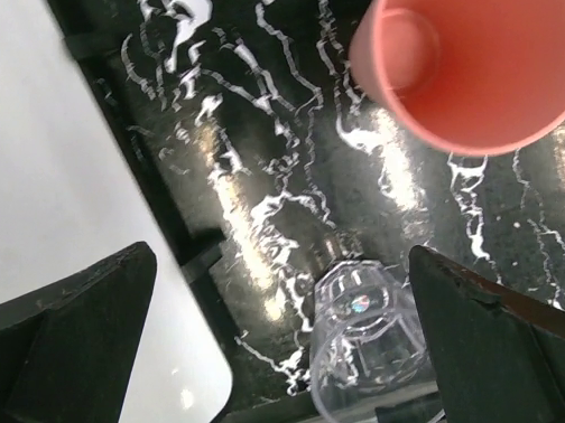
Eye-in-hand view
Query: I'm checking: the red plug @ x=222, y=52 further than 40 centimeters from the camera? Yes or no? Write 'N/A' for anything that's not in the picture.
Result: N/A
Query: At which pixel can you see a pink cup, and how far away, in centimeters? Write 'N/A' for anything that's not in the picture.
Result: x=489, y=36, 21.2 centimeters
Query: From the camera's point of view, which is nearer: pixel x=7, y=410 or pixel x=420, y=171? Tell me briefly.
Result: That would be pixel x=7, y=410.
